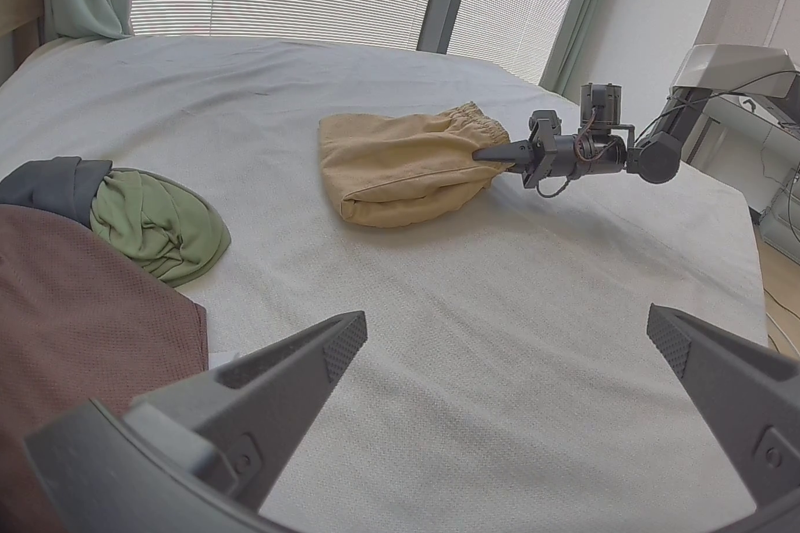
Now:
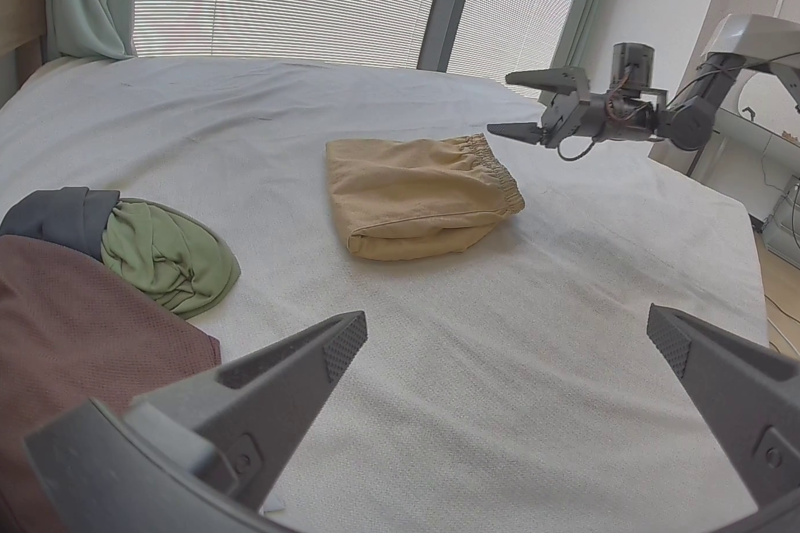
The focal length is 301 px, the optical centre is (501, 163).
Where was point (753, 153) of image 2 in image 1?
[752, 144]
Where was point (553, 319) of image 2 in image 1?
[550, 294]
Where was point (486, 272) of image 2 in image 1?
[482, 245]
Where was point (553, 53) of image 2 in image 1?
[553, 40]
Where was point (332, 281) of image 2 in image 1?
[324, 251]
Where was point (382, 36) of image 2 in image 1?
[383, 21]
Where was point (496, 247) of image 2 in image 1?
[493, 222]
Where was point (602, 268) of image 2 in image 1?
[601, 247]
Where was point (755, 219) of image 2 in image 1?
[753, 210]
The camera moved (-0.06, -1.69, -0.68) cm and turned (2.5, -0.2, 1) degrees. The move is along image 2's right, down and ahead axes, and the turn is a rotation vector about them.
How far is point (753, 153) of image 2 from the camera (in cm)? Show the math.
Match in image 1: (752, 144)
Lens distortion: too large to triangulate
Depth ~ 201.3 cm
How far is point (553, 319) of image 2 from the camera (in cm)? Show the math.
Match in image 1: (550, 294)
Lens distortion: too large to triangulate
Depth ~ 29.4 cm
